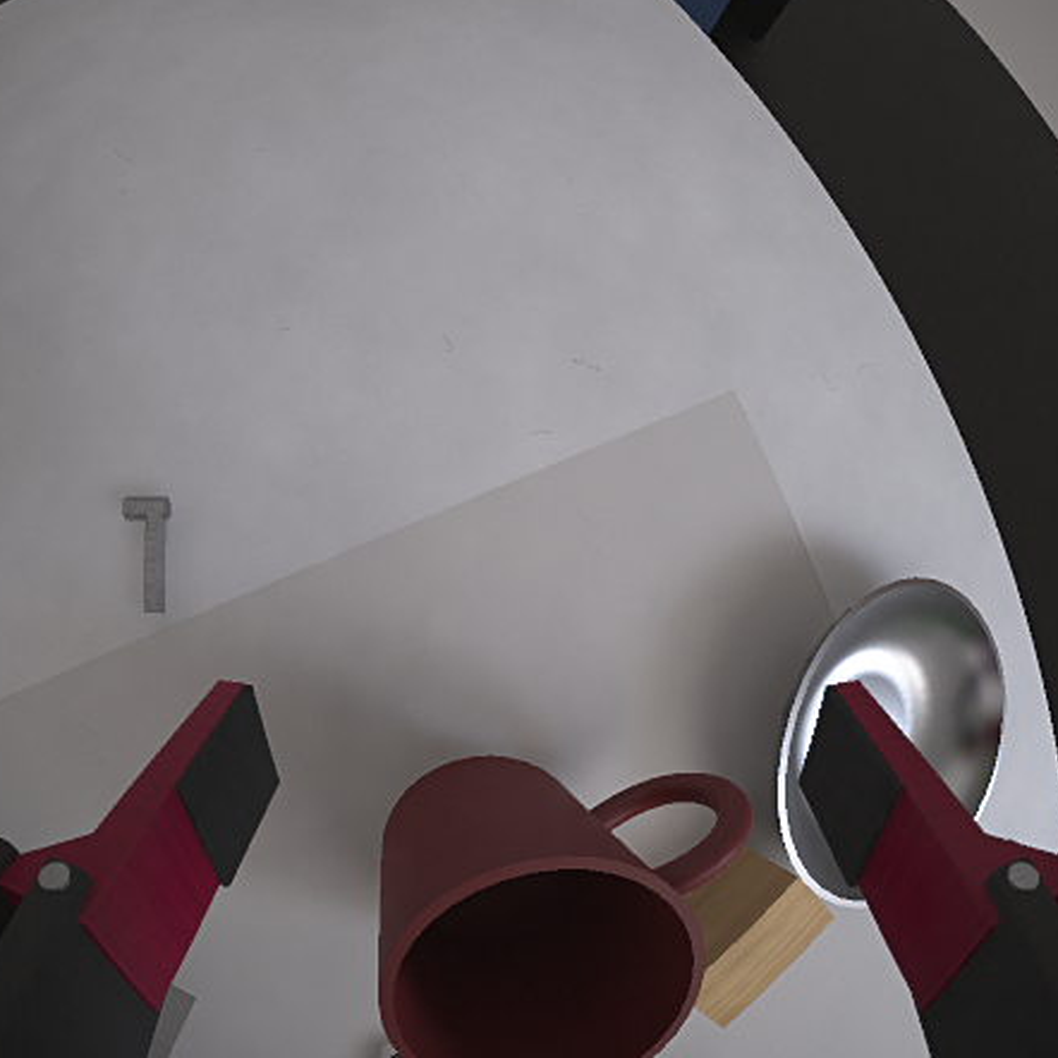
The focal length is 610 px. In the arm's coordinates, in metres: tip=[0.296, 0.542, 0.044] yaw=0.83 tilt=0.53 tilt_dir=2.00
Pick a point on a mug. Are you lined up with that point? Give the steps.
Mug: pixel (539, 929)
Going straight down, the gripper lands at: (468, 683)
Error right in the image ≈ 0.023 m
Error up in the image ≈ -0.092 m
Image right, in the arm's axes = (cos(yaw), sin(yaw)) = (cos(0.83), sin(0.83)) = (0.675, 0.738)
Image up, in the arm's axes = (-sin(yaw), cos(yaw)) = (-0.738, 0.675)
Move = error right * image right + error up * image up = 0.023 * (0.675, 0.738) + (-0.092) * (-0.738, 0.675) = (0.083, -0.045) m
Target = tip + move = (0.296, 0.542) + (0.083, -0.045) = (0.379, 0.497) m
Distance to move = sqrt(0.083^2 + (-0.045)^2) = 0.094 m
Lined up (within 0.02 m)? 0.094 >= 0.02, so no
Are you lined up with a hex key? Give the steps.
Hex key: pixel (151, 546)
Going straight down, the gripper lands at: (468, 683)
Error right in the image ≈ -0.111 m
Error up in the image ≈ 0.040 m
Image right, in the arm's axes = (cos(yaw), sin(yaw)) = (cos(0.83), sin(0.83)) = (0.675, 0.738)
Image up, in the arm's axes = (-sin(yaw), cos(yaw)) = (-0.738, 0.675)
Move = error right * image right + error up * image up = -0.111 * (0.675, 0.738) + 0.040 * (-0.738, 0.675) = (-0.104, -0.055) m
Target = tip + move = (0.296, 0.542) + (-0.104, -0.055) = (0.192, 0.487) m
Distance to move = sqrt((-0.104)^2 + (-0.055)^2) = 0.118 m
Lined up (within 0.02 m)? 0.118 >= 0.02, so no
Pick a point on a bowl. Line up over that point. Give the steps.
Bowl: pixel (917, 685)
Going straight down, the gripper lands at: (468, 683)
Error right in the image ≈ 0.202 m
Error up in the image ≈ -0.017 m
Image right, in the arm's axes = (cos(yaw), sin(yaw)) = (cos(0.83), sin(0.83)) = (0.675, 0.738)
Image up, in the arm's axes = (-sin(yaw), cos(yaw)) = (-0.738, 0.675)
Move = error right * image right + error up * image up = 0.202 * (0.675, 0.738) + (-0.017) * (-0.738, 0.675) = (0.149, 0.138) m
Target = tip + move = (0.296, 0.542) + (0.149, 0.138) = (0.445, 0.680) m
Distance to move = sqrt(0.149^2 + 0.138^2) = 0.203 m
Lined up before moving (within 0.02 m)? 0.203 >= 0.02, so no
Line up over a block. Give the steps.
Block: pixel (752, 932)
Going straight down, the gripper lands at: (468, 683)
Error right in the image ≈ 0.090 m
Error up in the image ≈ -0.091 m
Image right, in the arm's axes = (cos(yaw), sin(yaw)) = (cos(0.83), sin(0.83)) = (0.675, 0.738)
Image up, in the arm's axes = (-sin(yaw), cos(yaw)) = (-0.738, 0.675)
Move = error right * image right + error up * image up = 0.090 * (0.675, 0.738) + (-0.091) * (-0.738, 0.675) = (0.128, 0.005) m
Target = tip + move = (0.296, 0.542) + (0.128, 0.005) = (0.424, 0.547) m
Distance to move = sqrt(0.128^2 + 0.005^2) = 0.128 m
Lined up before moving (within 0.02 m)? 0.128 >= 0.02, so no
